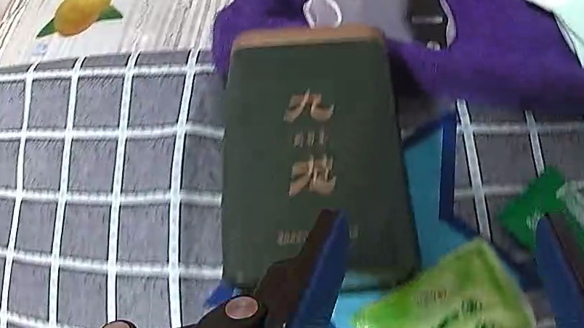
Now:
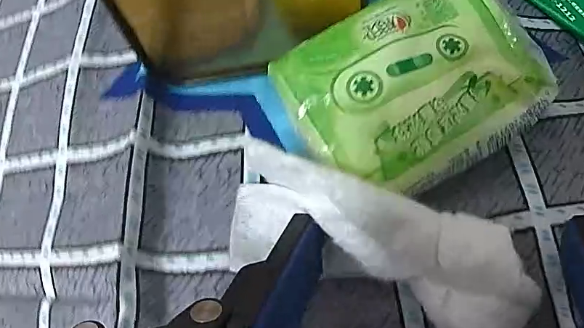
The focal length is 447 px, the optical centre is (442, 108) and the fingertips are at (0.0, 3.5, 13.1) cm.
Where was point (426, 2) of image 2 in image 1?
[456, 275]
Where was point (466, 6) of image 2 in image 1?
[483, 275]
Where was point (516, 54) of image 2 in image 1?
[513, 308]
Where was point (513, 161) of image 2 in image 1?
out of view
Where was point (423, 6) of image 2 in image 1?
[454, 278]
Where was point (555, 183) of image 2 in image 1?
out of view
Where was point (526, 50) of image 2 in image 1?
[521, 305]
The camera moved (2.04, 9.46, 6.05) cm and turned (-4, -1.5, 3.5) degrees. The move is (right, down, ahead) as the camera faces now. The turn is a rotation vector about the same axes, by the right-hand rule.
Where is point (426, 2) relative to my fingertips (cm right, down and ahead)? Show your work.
Same point in image 1: (456, 275)
Lens distortion: small
With the camera's turn undone = (456, 275) rotated by (4, 1.5, -3.5) degrees = (476, 239)
Disparity in y = 239 - 2 = 237 px
Pixels from centre = 239 - 108 = 131 px
Depth = (focal length * move down - pixels from centre * move ahead) / disparity = (447 * 9.46 - 131 * 6.05) / 237 = (4228.62 - 792.55) / 237 = 3436.07 / 237 = 14.5 cm
Right of the camera = (x - centre x) * depth / focal length = (426 - 442) * 14.5 / 447 = -0.5 cm
Down from the camera = (y - centre y) * depth / focal length = (2 - 108) * 14.5 / 447 = -3.4 cm
Offset = (right, down, depth) - fingertips = (-0.5, -3.4, 14.5) - (0.0, 3.5, 13.1) = (-0.5, -6.9, 1.4) cm
Between the fingers? no
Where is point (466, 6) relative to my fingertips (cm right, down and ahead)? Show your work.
Same point in image 1: (483, 275)
Lens distortion: small
With the camera's turn undone = (483, 275) rotated by (4, 1.5, -3.5) degrees = (503, 238)
Disparity in y = 238 - 6 = 232 px
Pixels from centre = 238 - 108 = 130 px
Depth = (focal length * move down - pixels from centre * move ahead) / disparity = (447 * 9.46 - 130 * 6.05) / 232 = (4228.62 - 786.5) / 232 = 3442.12 / 232 = 14.8 cm
Right of the camera = (x - centre x) * depth / focal length = (466 - 442) * 14.8 / 447 = 0.8 cm
Down from the camera = (y - centre y) * depth / focal length = (6 - 108) * 14.8 / 447 = -3.4 cm
Offset = (right, down, depth) - fingertips = (0.8, -3.4, 14.8) - (0.0, 3.5, 13.1) = (0.8, -6.9, 1.7) cm
Between the fingers? no
